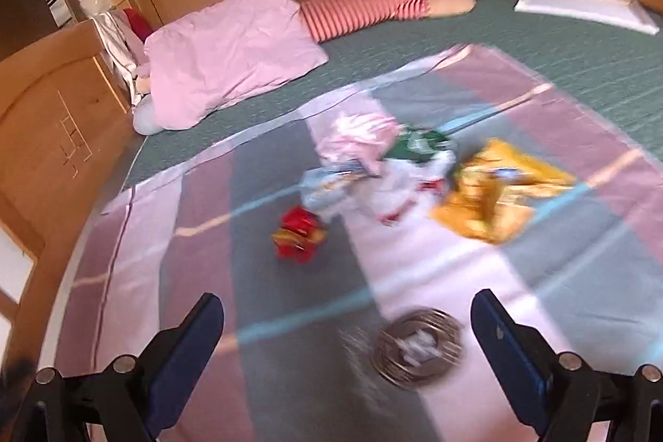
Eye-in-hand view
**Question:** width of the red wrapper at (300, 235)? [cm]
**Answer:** 5.1 centimetres.

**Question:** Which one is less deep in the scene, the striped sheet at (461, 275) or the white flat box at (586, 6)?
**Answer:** The striped sheet.

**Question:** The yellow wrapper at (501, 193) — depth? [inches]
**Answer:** 11.0 inches.

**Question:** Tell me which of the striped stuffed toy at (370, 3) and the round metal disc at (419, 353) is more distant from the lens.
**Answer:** The striped stuffed toy.

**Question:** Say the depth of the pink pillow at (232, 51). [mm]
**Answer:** 760 millimetres.

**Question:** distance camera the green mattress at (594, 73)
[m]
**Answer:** 0.473 metres.

